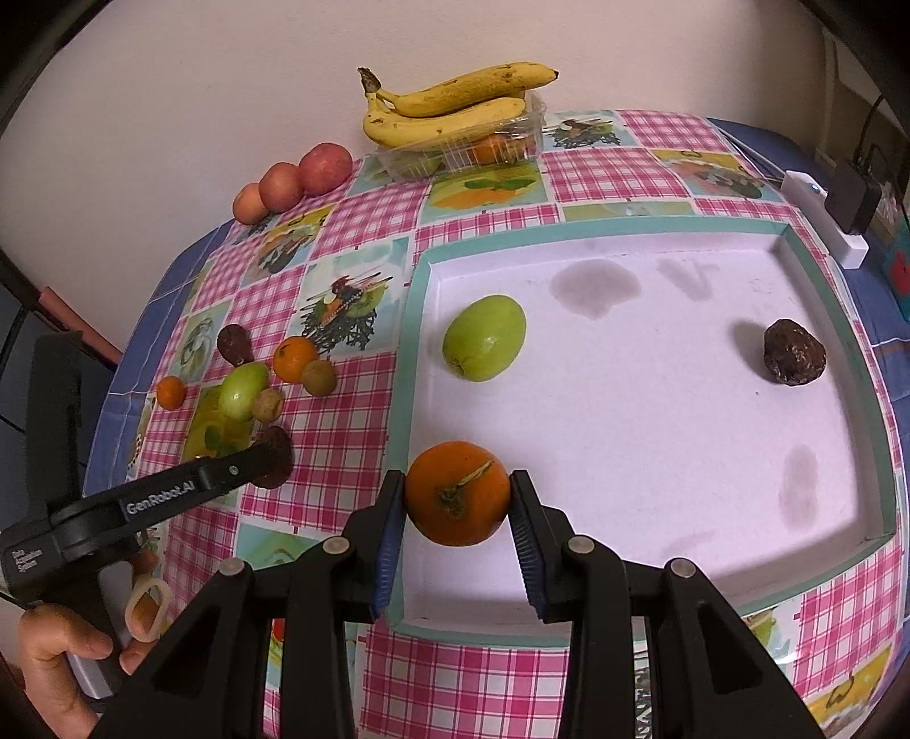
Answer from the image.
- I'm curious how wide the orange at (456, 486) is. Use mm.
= 32
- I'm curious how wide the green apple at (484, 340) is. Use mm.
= 50
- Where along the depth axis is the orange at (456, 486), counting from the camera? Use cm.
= 9.9
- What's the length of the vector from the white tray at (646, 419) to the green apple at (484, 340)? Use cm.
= 9.5
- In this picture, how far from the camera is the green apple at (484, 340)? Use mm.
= 174
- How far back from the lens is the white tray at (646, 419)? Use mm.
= 163
